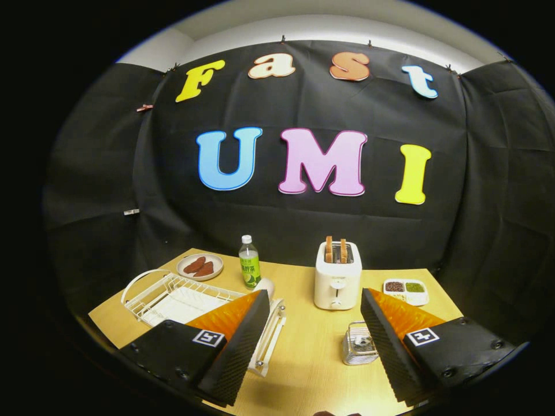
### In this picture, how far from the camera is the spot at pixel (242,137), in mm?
Close to 747 mm.

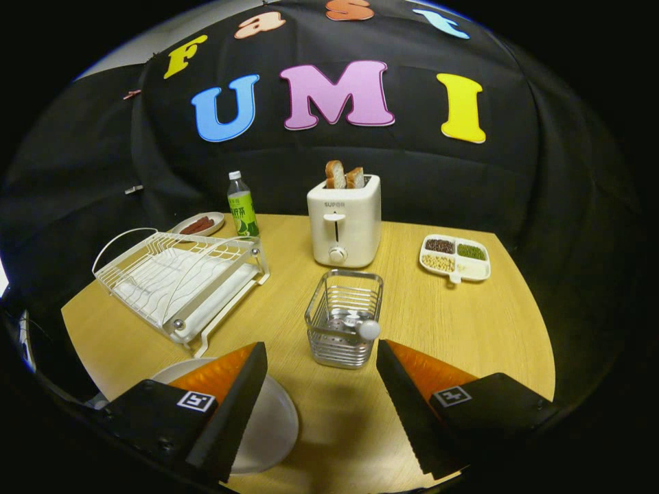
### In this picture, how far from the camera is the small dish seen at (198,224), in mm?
Close to 678 mm.

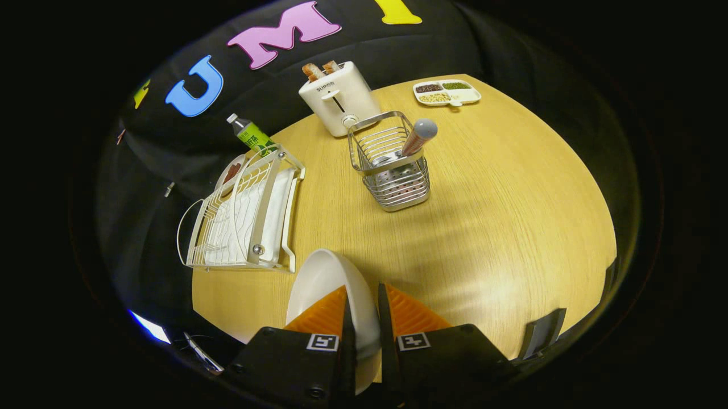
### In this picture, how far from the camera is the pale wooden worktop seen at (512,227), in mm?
Close to 174 mm.

